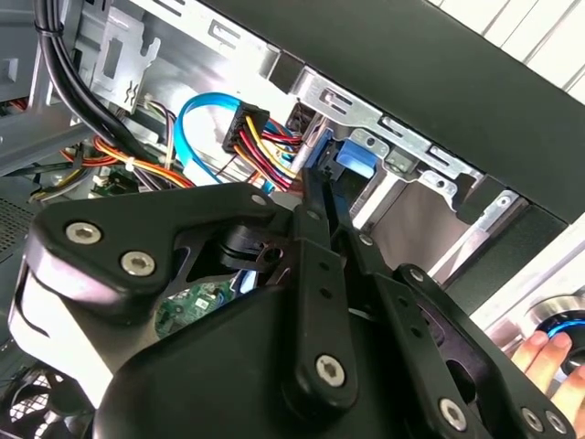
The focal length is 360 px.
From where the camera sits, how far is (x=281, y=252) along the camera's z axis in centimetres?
11.2

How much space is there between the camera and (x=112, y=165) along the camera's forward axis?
1.087 ft

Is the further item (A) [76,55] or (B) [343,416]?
(A) [76,55]

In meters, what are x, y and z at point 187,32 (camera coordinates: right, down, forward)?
(-0.037, -0.067, 0.129)

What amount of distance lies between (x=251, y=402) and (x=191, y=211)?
49mm

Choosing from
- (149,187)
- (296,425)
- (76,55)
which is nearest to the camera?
(296,425)

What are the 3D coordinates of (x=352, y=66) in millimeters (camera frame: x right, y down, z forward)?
(21, -52, 125)

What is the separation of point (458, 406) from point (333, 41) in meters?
0.11

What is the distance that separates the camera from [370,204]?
0.17 meters

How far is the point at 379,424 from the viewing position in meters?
0.07

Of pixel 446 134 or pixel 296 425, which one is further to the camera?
pixel 446 134

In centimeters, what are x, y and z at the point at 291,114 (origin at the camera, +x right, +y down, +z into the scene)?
(0.0, -7.5, 26.4)

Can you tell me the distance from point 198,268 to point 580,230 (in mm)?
361

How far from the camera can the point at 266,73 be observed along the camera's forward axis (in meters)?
0.13

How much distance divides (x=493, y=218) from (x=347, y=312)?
100mm

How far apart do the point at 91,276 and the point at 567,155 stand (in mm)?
153

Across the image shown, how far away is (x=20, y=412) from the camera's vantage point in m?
0.32

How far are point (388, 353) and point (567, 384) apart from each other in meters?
0.34

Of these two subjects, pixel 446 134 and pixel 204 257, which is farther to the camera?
pixel 446 134

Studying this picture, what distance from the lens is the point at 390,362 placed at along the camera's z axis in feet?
0.26

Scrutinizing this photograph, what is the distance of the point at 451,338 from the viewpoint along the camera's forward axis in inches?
4.03

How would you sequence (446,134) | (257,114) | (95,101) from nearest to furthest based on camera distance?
(446,134) < (257,114) < (95,101)

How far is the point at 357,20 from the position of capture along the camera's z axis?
4.66 inches
